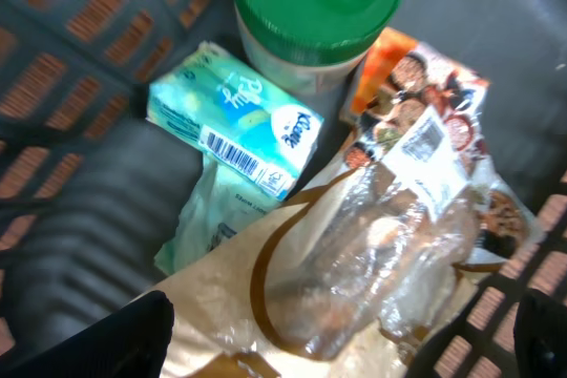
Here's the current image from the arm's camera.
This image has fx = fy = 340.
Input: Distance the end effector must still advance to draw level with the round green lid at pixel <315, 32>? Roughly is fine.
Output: 7 centimeters
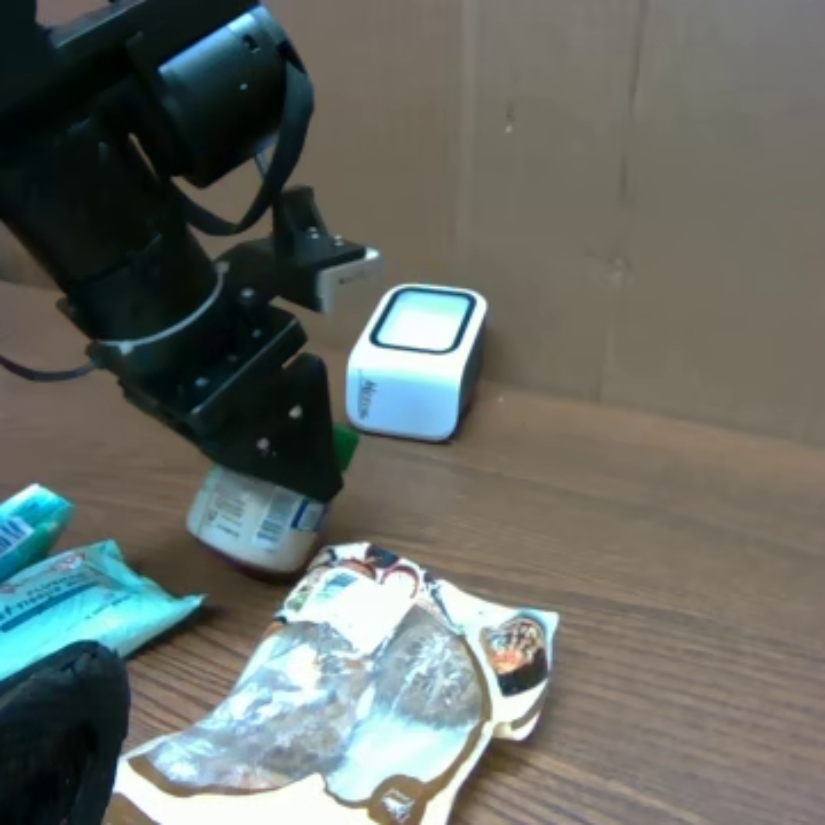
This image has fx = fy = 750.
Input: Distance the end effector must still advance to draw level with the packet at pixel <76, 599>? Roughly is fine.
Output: 20 centimeters
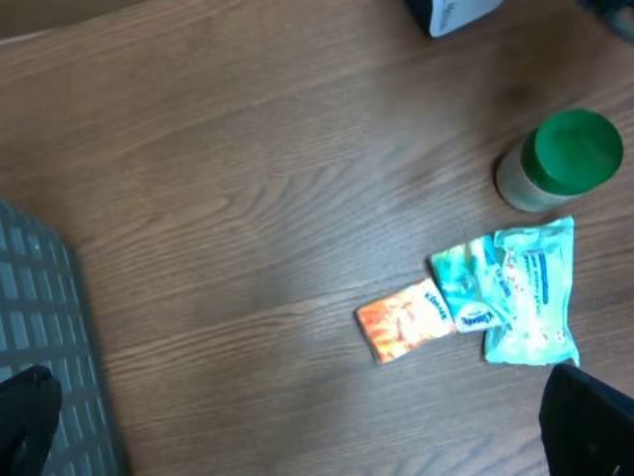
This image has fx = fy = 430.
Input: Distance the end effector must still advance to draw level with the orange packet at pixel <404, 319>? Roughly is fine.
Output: 23 centimeters
